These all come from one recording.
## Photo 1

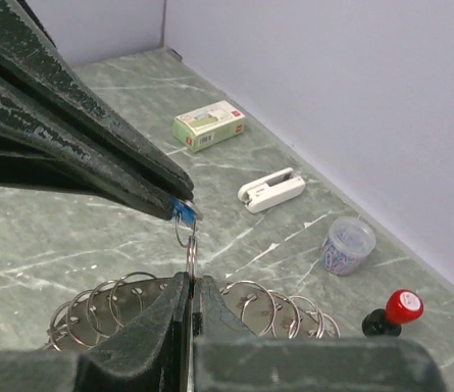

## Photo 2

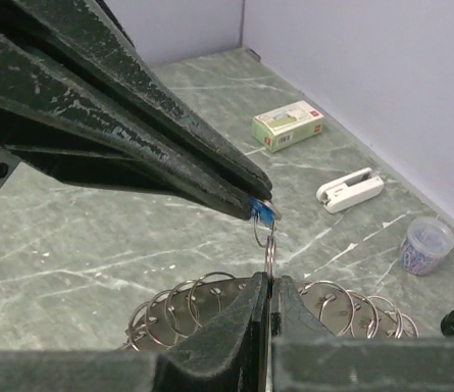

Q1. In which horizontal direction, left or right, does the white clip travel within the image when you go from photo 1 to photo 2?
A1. Right

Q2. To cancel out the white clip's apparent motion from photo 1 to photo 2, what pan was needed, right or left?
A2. Right

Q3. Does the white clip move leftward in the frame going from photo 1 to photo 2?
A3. No

